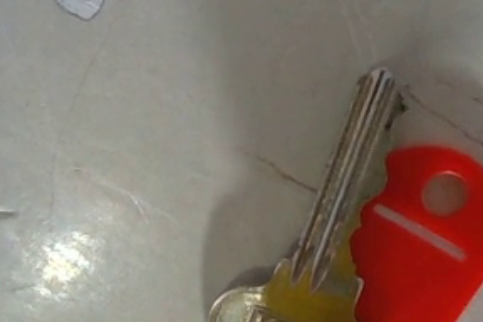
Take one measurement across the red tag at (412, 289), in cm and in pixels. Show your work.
Real span ≈ 1.7 cm
Edge pixels: (354, 263), (462, 313)
Span in pixels = sqrt((462 - 354)^2 + (313 - 263)^2) = 119 px
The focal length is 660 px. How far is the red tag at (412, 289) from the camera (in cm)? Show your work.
Distance from the camera = focal length * real span / span in pixels = 660 * 1.7 / 119 = 9.4 cm
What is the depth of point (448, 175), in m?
0.088
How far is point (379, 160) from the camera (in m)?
0.088
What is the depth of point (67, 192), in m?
0.096
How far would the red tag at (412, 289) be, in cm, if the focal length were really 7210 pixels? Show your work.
Distance from the camera = focal length * real span / span in pixels = 7210 * 1.7 / 119 = 103.0 cm
